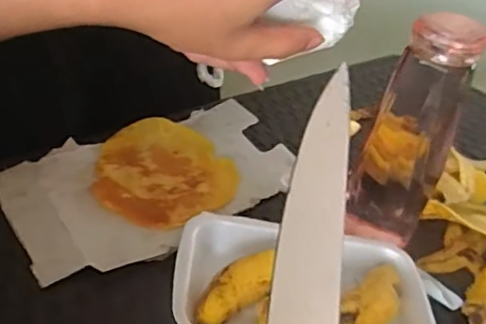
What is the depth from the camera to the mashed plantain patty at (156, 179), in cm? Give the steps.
Opposite edges: (92, 182), (239, 182)
Real size across the line of sight ≈ 13.8 cm
Size in pixels = 239 - 92 = 147 px
Focal length ≈ 570 px
Depth = focal length · real size / size in pixels = 570 · 13.8 / 147 = 53.5 cm
